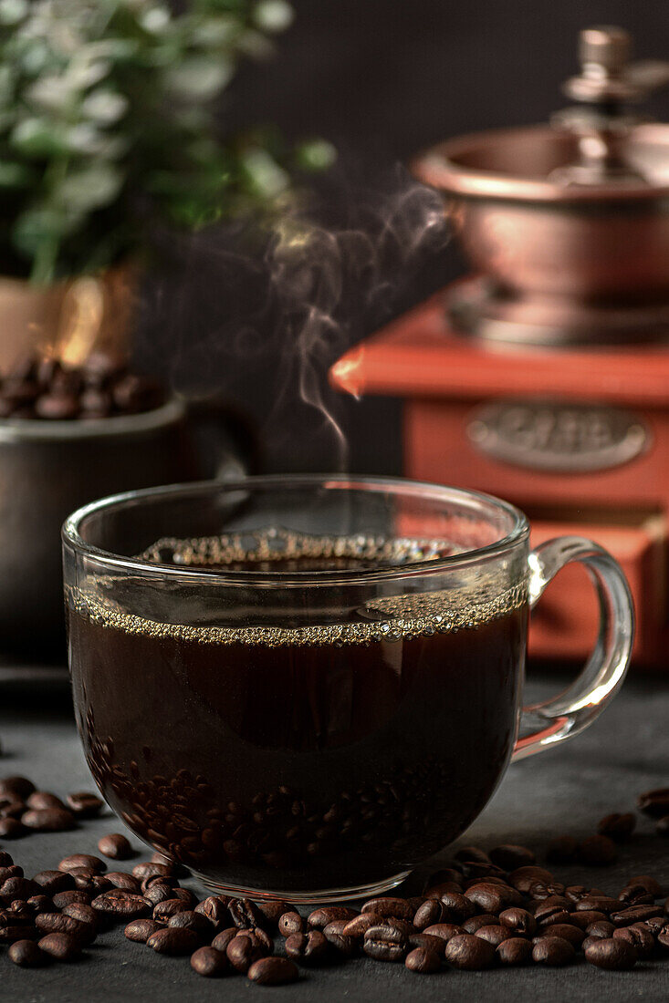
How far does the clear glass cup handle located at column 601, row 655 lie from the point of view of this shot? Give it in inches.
About 19.5 inches
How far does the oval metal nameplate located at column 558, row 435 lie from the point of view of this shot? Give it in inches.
About 25.2 inches
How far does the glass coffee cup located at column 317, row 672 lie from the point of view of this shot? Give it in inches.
About 17.4 inches
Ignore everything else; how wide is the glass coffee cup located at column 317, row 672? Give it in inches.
About 4.3 inches
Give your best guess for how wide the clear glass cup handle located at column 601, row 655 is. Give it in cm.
About 2.4 centimetres
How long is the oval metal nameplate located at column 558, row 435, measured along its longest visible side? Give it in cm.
About 5.1 centimetres
